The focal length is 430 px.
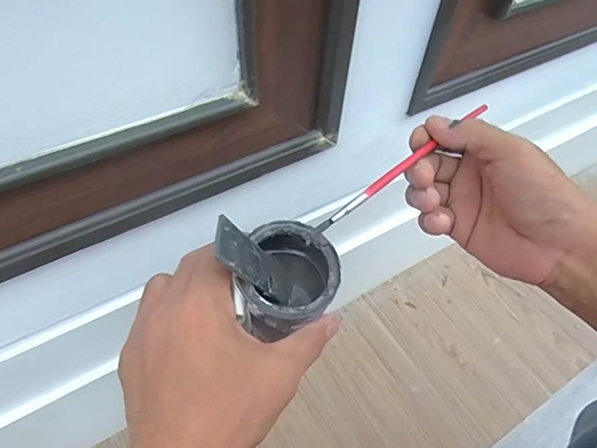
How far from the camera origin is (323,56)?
0.358 m

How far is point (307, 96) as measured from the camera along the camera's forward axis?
384mm

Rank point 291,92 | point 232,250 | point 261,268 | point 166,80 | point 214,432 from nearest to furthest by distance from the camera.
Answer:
1. point 214,432
2. point 232,250
3. point 261,268
4. point 291,92
5. point 166,80

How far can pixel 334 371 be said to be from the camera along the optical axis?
69.9 centimetres

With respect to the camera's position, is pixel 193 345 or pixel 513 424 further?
pixel 513 424

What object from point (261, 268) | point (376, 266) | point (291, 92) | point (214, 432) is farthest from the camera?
point (376, 266)

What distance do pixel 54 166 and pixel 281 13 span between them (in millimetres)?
192

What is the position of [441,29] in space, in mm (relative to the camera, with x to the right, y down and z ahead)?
(138, -187, 418)

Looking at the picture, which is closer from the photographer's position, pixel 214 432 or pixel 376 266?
pixel 214 432

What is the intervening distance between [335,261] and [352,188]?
0.926 ft

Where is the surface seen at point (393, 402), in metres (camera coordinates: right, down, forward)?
(0.148, 0.276, 0.673)

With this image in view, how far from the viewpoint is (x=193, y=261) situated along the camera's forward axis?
0.271 metres

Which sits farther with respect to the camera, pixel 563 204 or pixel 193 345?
pixel 563 204

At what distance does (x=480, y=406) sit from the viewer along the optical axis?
67.8cm

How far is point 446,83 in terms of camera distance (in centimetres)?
48.6

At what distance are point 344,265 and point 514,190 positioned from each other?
0.574 meters

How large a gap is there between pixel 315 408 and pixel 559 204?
1.699 ft

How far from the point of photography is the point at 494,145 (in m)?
0.273

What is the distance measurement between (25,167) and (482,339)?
27.86 inches

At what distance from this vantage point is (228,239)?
0.799 feet

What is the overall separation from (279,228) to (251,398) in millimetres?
105

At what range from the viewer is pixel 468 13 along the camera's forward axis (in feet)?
1.410

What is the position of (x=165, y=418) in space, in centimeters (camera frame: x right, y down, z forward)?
(-6.6, 9.7, 21.5)
